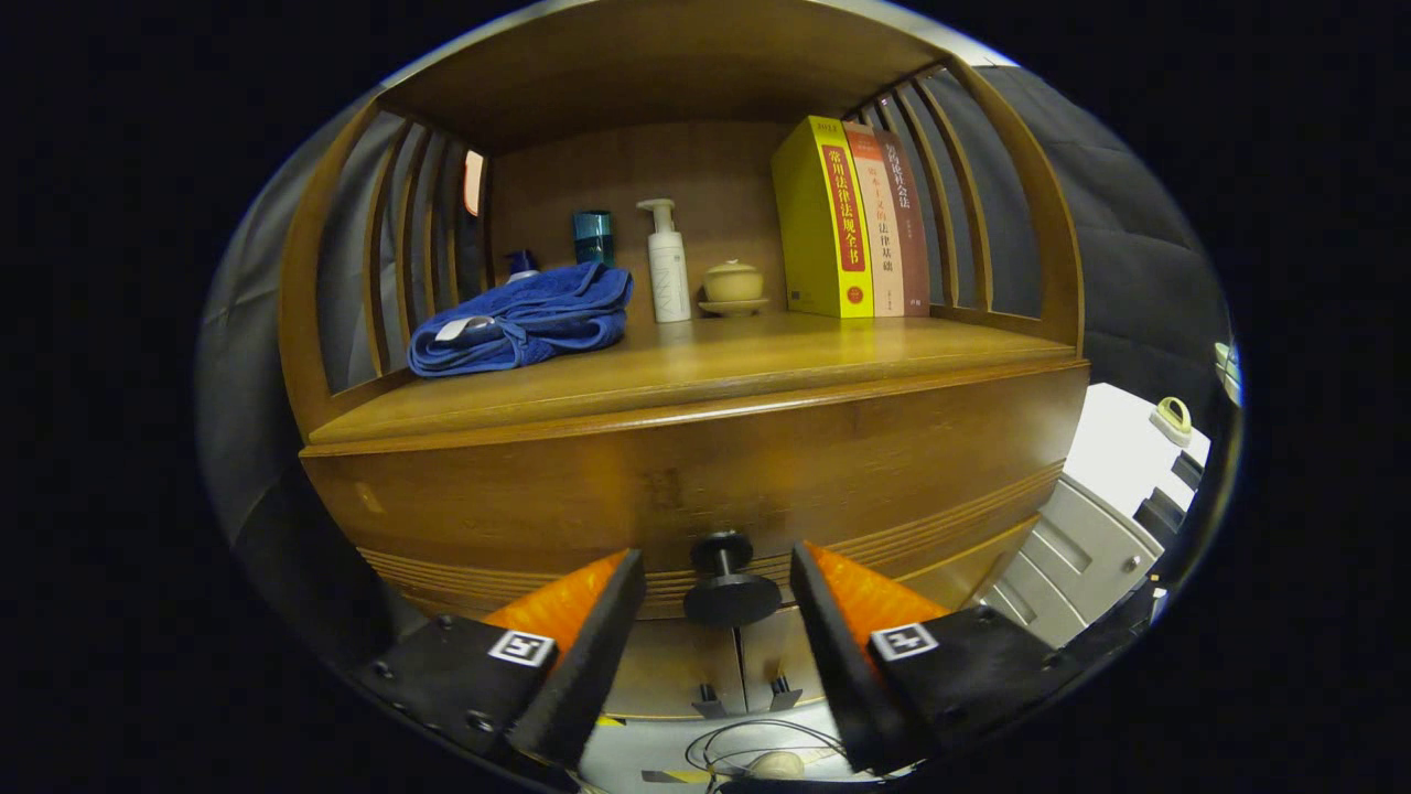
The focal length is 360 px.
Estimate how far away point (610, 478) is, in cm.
13.7
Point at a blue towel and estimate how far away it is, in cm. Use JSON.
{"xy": [556, 312], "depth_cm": 24.1}
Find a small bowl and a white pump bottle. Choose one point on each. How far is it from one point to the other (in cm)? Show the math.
Small bowl: at (732, 279), depth ~ 42.4 cm
White pump bottle: at (664, 240), depth ~ 42.9 cm
Offset in the image plane ~ 11.5 cm
Depth offset = 42.9 - 42.4 = 0.5 cm
Total distance = sqrt(offset in the image plane**2 + depth offset**2) = sqrt(11.5**2 + 0.5**2) = 11.5 cm
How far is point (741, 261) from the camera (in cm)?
48.8
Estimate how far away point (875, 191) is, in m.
0.299
